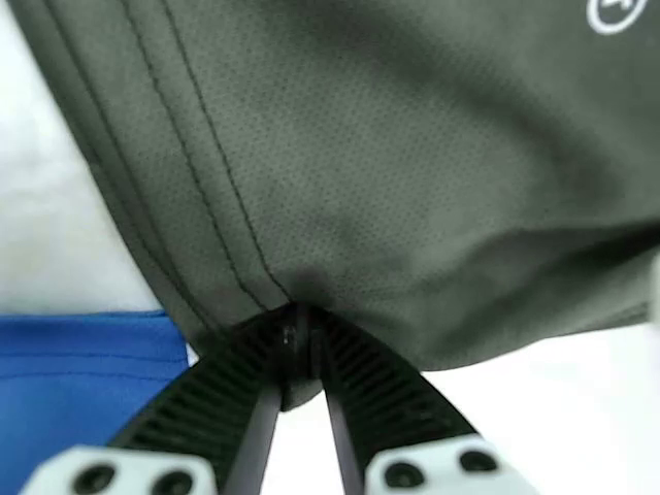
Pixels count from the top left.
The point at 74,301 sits 0.116 m from the camera.
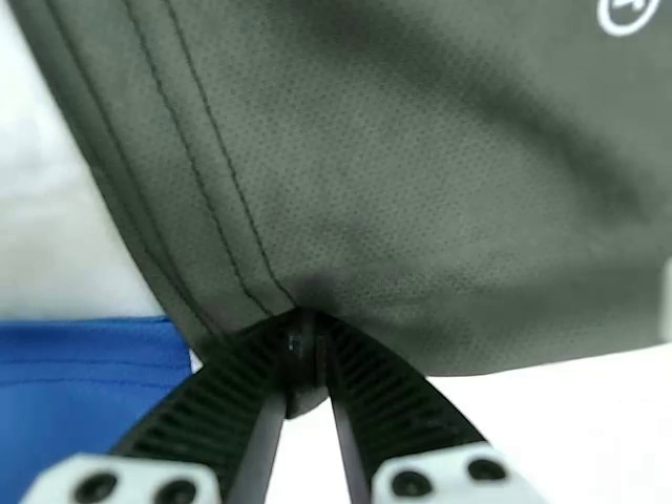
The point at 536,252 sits 0.113 m from the camera.
